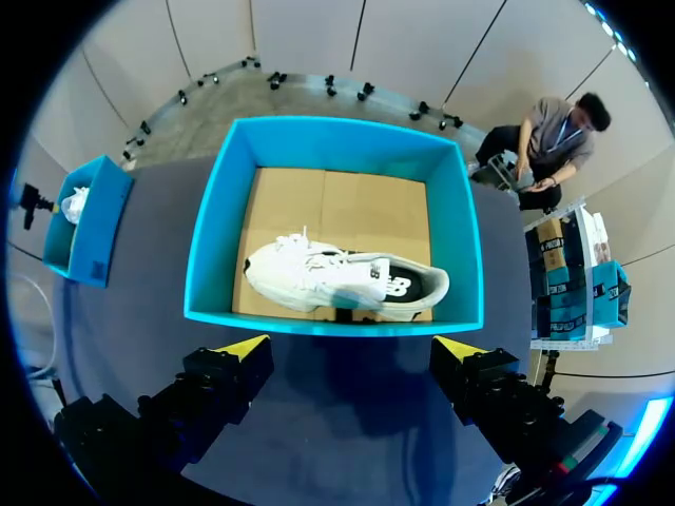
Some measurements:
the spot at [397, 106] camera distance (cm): 156.4
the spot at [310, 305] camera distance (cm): 30.6
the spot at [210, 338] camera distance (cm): 31.8
